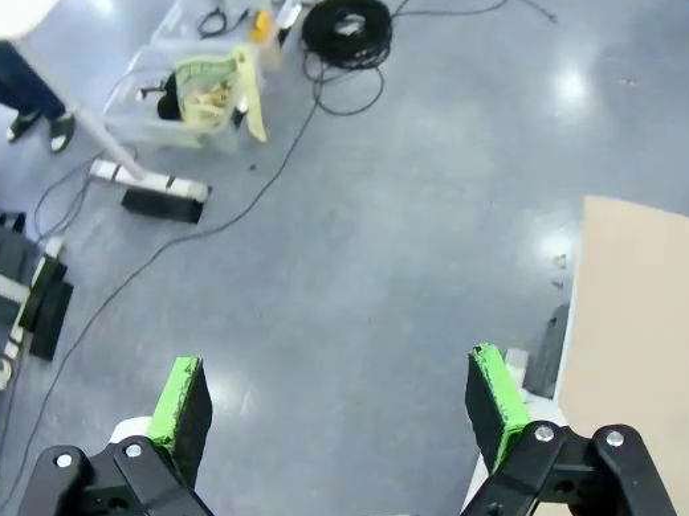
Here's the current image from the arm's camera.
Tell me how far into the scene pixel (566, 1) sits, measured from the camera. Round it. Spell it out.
One hundred sixty-one centimetres.
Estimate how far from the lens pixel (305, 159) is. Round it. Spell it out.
One hundred fifty-three centimetres.
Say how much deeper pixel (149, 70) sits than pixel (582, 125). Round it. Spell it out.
Thirty-seven centimetres.
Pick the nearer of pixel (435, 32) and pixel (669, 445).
Pixel (669, 445).
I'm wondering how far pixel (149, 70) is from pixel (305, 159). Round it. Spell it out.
Eighty-six centimetres.
